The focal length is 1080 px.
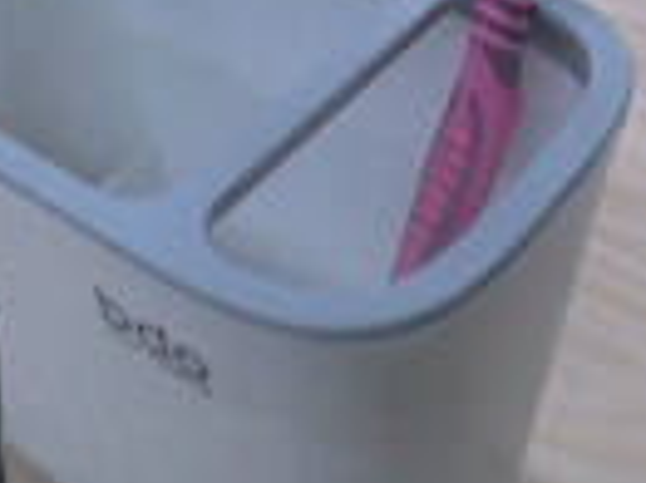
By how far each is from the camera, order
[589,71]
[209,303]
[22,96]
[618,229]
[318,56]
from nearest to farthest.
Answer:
[209,303] → [589,71] → [318,56] → [22,96] → [618,229]

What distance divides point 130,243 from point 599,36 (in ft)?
0.242

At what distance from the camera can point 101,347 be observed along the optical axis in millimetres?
157

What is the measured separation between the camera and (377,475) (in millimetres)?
148

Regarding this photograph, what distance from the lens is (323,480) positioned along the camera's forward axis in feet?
0.486

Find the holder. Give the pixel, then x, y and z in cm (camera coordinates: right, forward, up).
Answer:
(165, 312), at (-2.0, 13.5, -0.9)

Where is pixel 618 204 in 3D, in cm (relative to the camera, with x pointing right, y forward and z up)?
(8.0, 29.6, 1.0)

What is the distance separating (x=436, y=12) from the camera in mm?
166

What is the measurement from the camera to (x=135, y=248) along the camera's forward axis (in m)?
0.131

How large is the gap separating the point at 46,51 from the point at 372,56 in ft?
0.328

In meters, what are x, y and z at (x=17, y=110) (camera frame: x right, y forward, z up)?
(-0.068, 0.235, 0.029)

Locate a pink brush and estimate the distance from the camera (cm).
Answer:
[510, 17], 16.4 cm

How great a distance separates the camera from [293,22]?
0.201 m

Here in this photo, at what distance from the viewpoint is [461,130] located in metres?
0.170

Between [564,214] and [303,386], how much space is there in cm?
4.1

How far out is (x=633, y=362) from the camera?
0.259 meters

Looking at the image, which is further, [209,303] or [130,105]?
[130,105]

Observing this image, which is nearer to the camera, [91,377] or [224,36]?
[91,377]
